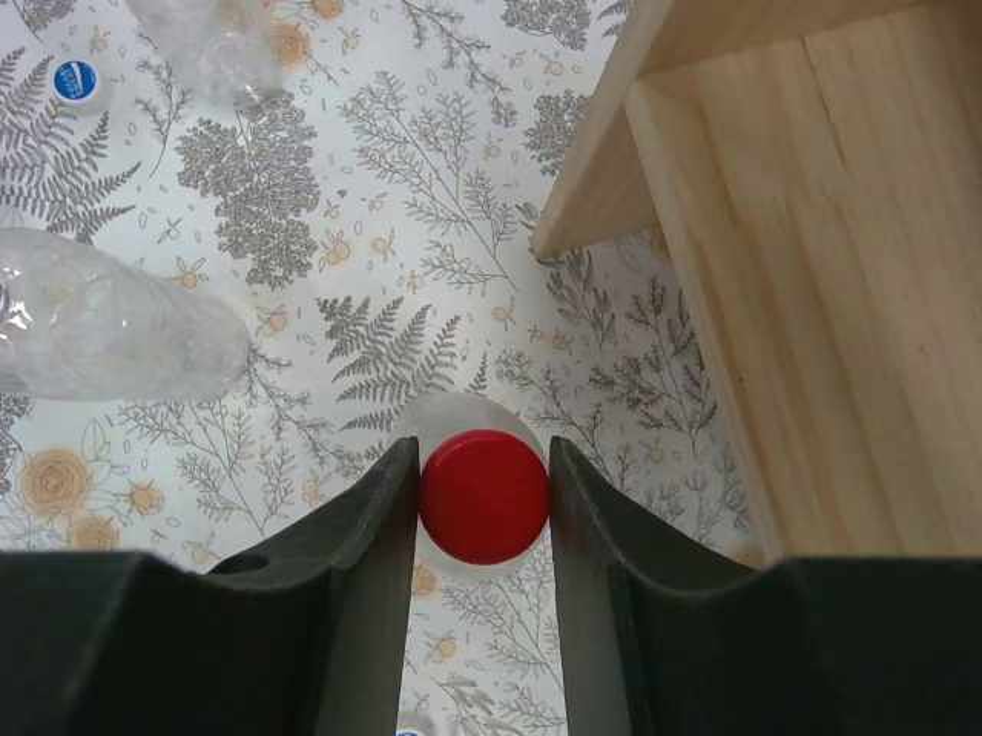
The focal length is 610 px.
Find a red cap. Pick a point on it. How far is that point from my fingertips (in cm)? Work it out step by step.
Where the fingertips would meet: pixel (485, 452), depth ≈ 14.9 cm
Red cap: pixel (485, 482), depth ≈ 13.6 cm
Ahead = object depth - fingertip depth = 13.6 - 14.9 = -1.3 cm
Right of the fingertips ≈ 0.0 cm
Down from the fingertips ≈ 0.5 cm
Distance = sqrt(ahead^2 + right^2 + down^2) = sqrt((-1.3)^2 + 0.0^2 + 0.5^2) = 1.4 cm
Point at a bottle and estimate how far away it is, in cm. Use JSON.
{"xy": [94, 328], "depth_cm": 22.0}
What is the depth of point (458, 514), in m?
0.135
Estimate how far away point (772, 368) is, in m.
0.175
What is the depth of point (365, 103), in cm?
39.0
